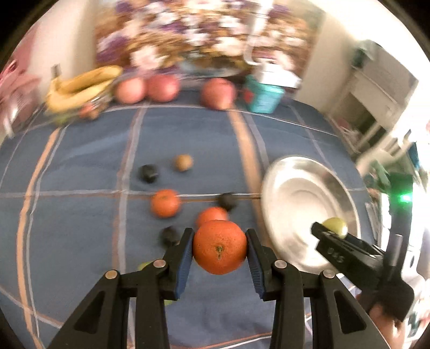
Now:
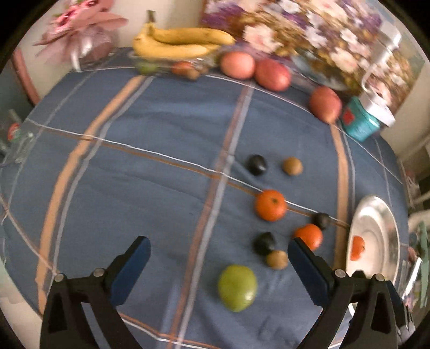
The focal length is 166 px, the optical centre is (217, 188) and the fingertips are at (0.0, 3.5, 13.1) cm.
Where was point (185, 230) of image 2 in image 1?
[105, 246]
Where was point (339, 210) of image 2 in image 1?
[249, 184]
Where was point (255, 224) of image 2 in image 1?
[158, 223]
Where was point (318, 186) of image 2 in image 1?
[217, 171]
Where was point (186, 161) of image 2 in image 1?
[96, 190]
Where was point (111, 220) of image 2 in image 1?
[57, 255]
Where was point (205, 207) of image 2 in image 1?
[114, 223]
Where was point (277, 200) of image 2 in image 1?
[167, 197]
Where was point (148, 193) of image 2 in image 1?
[75, 225]
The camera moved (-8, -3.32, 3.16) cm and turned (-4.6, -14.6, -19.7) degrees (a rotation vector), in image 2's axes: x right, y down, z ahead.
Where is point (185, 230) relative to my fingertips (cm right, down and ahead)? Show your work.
Match in image 1: (105, 246)
Lens distortion: too large to triangulate
Estimated depth ≈ 18.4 cm
Right of the camera ≈ -3.6 cm
Down from the camera ≈ 4.8 cm
From the fingertips = (right, down, depth) - fingertips = (-3.6, 4.8, 18.4) - (0.0, 3.5, 13.1) = (-3.6, 1.3, 5.3) cm
If I closed now, would that point be between the fingertips? no
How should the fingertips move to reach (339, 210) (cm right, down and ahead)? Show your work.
Match in image 1: (249, 184)
Lens distortion: too large to triangulate
Estimated depth ≈ 22.3 cm
Right of the camera ≈ 20.7 cm
Down from the camera ≈ 3.7 cm
From the fingertips = (right, down, depth) - fingertips = (20.7, 3.7, 22.3) - (0.0, 3.5, 13.1) = (20.7, 0.2, 9.2) cm
If I closed now, would that point be between the fingertips? no
